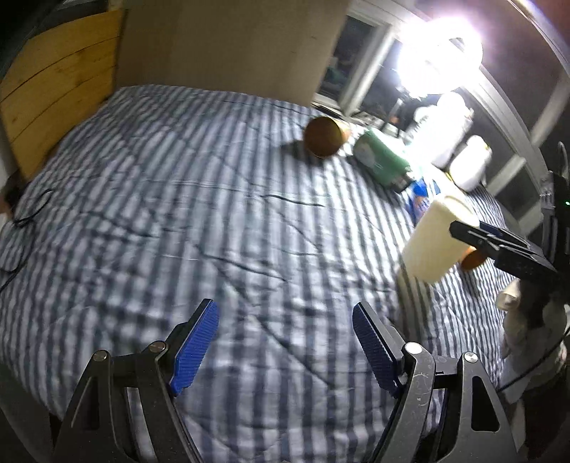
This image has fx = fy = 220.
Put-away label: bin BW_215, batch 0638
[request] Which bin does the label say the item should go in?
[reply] The label says it should go in bin BW_215.
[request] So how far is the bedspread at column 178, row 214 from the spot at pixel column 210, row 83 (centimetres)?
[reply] ~41.4 centimeters
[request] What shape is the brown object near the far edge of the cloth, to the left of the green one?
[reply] Short and rounded, like a cylinder
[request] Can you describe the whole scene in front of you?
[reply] I see a wide surface covered with a wrinkled, striped grey-blue cloth, with a few objects gathered toward the far right. There is a wooden panel on the left and a bright light shining at the upper right. My two dark gripper fingers with blue pads are at the bottom, and another dark device reaches in from the right.
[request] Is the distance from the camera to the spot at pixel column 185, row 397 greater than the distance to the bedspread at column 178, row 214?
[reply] no
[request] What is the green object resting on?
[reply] The striped cloth
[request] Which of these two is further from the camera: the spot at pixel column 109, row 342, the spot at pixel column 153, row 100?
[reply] The spot at pixel column 153, row 100 is deeper.
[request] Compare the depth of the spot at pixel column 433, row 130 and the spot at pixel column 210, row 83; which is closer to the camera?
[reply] Should be the spot at pixel column 210, row 83.
